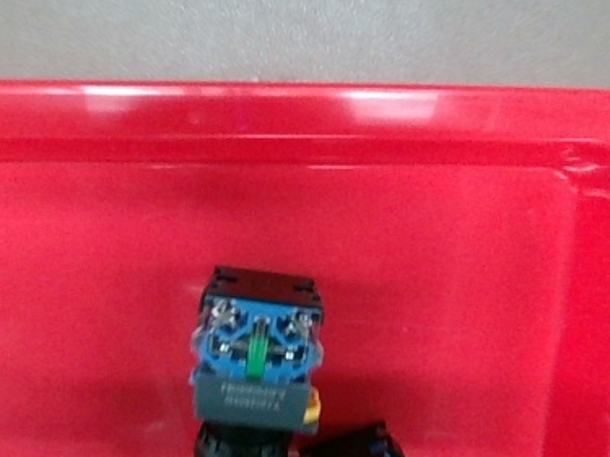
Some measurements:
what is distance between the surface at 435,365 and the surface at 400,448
About 3.3 cm.
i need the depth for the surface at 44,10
That's 17.9 cm.
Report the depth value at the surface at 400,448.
It's 21.8 cm away.
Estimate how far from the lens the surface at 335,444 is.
20.6 cm, roughly.
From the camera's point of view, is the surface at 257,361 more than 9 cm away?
Yes
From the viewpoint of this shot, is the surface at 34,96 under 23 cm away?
Yes
